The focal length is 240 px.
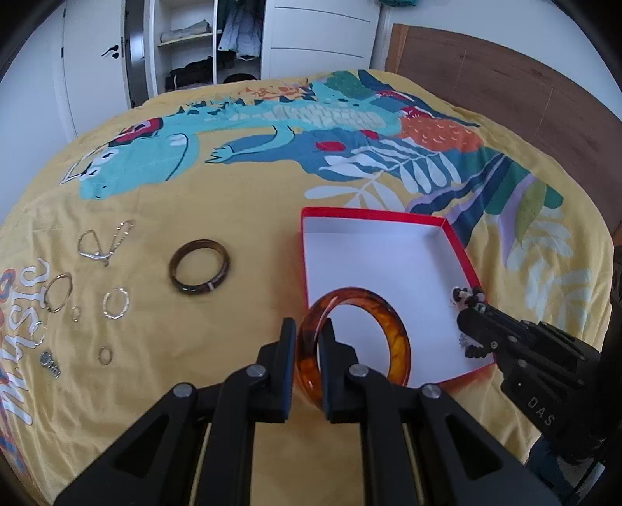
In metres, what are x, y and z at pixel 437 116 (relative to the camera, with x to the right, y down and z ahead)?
(0.418, -0.471, 0.579)

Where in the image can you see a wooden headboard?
(505, 97)

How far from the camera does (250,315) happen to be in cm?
22.5

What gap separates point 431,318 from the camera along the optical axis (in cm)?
23.8

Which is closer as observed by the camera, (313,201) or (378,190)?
(313,201)

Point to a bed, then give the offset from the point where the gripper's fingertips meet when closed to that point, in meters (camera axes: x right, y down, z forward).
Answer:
(272, 218), offset (-0.046, -0.093, 0.177)

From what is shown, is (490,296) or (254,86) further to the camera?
(254,86)

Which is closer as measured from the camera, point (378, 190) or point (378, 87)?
point (378, 190)

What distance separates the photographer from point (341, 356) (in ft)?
0.281

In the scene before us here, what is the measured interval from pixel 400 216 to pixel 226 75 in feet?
6.069

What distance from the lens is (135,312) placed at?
209 millimetres

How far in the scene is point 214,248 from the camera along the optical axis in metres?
0.271

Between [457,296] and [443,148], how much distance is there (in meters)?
0.505

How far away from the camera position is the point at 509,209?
13.68 inches

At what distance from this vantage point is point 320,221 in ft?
0.928

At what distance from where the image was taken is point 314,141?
18.22 inches

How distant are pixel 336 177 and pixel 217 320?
288mm

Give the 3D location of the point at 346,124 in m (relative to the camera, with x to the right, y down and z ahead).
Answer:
(0.101, -0.361, 0.545)

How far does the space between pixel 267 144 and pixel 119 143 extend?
48.3 centimetres
